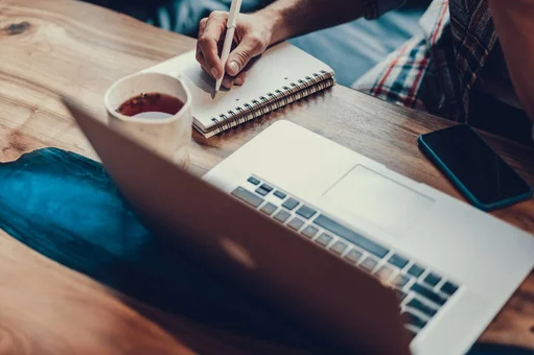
depth from camera for the point at (x=437, y=284)
Reply in plain English.
Maybe 86.7 cm.

Determine whether the laptop key at (x=351, y=236) is positioned at a distance of less than 200 cm from the camera. (Y/N)
Y

From this vantage point, how far off is the spiral notebook? Reply in plain English.
109.7 cm or so.

